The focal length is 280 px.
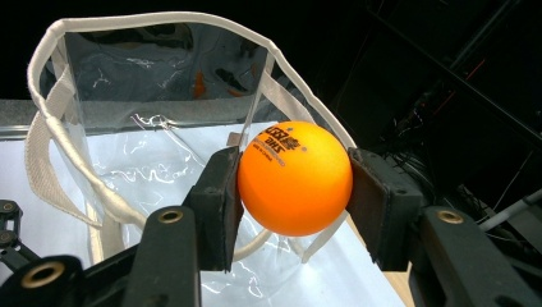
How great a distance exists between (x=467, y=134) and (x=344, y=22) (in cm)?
88.9

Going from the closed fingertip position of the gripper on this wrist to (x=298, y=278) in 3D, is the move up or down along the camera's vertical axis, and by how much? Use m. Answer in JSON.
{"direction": "down", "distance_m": 0.156}

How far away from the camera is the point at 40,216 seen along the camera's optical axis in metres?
0.310

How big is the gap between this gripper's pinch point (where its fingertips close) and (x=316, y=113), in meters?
0.188

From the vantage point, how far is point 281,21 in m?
1.241

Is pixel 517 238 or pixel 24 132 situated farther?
pixel 517 238

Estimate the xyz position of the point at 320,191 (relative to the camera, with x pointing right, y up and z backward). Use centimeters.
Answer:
(1.3, -1.0, -7.4)

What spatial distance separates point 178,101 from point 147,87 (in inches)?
1.94

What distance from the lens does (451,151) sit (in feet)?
5.094

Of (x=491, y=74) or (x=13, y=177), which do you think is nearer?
(x=13, y=177)

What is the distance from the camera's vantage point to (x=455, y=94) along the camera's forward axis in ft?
5.357

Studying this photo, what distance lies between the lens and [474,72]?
1.599 metres

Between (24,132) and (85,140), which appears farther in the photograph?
(24,132)

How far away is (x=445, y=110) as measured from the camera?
5.545 ft

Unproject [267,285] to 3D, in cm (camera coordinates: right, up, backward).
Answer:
(-0.3, -16.3, -34.0)

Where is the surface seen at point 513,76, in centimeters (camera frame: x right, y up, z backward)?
(121.1, 38.4, -137.7)

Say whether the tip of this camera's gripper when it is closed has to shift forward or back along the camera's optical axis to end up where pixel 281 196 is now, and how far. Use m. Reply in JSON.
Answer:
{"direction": "back", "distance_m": 0.039}

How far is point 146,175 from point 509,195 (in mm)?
1772

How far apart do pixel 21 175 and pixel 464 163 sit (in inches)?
67.30

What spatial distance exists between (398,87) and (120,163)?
1391 millimetres

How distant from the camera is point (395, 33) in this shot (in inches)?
42.72

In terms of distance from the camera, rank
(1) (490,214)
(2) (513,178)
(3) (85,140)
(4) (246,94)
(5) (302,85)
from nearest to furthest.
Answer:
(5) (302,85), (3) (85,140), (4) (246,94), (2) (513,178), (1) (490,214)

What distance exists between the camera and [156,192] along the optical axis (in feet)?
1.229

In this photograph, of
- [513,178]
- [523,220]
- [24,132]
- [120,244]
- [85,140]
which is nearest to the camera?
[120,244]

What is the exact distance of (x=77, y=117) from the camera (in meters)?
0.274

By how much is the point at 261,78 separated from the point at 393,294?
349mm

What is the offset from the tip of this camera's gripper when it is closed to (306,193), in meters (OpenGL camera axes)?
(0.000, -0.004, 0.039)
